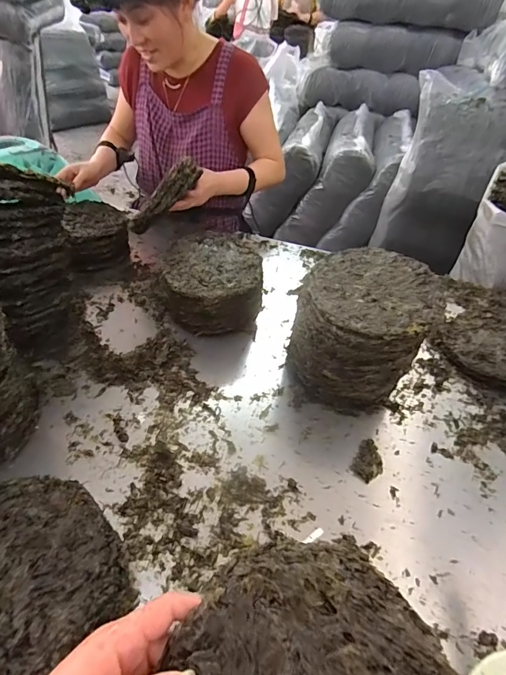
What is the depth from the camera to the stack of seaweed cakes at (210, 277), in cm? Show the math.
Edges: (157, 281), (263, 281)
Physical size across the line of sight ≈ 21.5 cm
Apparent size = 263 - 157 = 106 px
Focal length ≈ 400 px
Distance from the camera = focal length * physical size / apparent size = 400 * 21.5 / 106 = 81.1 cm
